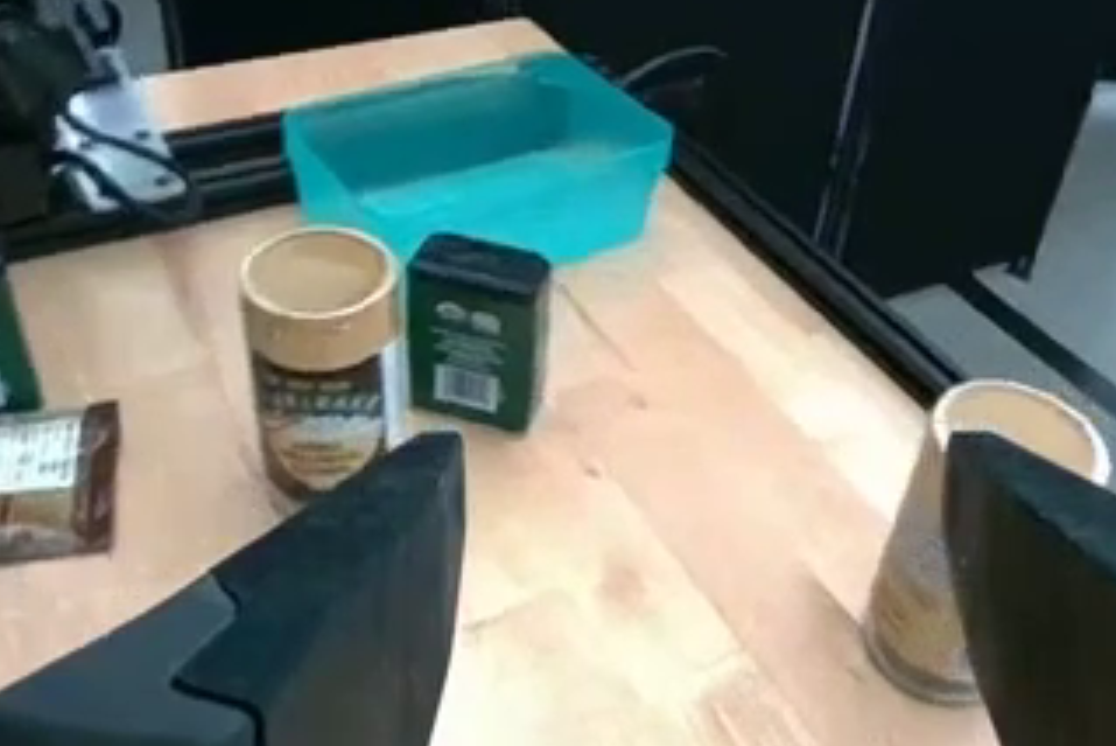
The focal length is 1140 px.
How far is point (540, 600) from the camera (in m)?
0.442
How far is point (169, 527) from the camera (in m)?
0.458
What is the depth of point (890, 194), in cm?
182.5
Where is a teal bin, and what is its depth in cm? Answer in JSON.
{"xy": [505, 152], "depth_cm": 68.9}
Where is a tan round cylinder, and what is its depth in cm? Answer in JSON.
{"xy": [918, 642], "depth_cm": 40.5}
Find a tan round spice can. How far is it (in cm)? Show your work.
Position in the image: (320, 274)
Opposite edges: (249, 365), (399, 357)
Size in pixels = √((399 - 249)² + (365 - 357)²) = 150 px
Real size ≈ 5.5 cm
Depth = focal length · real size / size in pixels = 1140 · 5.5 / 150 = 41.8 cm
